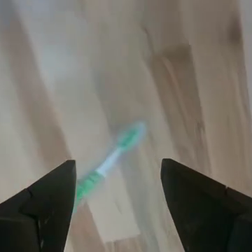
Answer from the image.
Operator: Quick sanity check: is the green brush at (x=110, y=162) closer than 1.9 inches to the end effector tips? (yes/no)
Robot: no
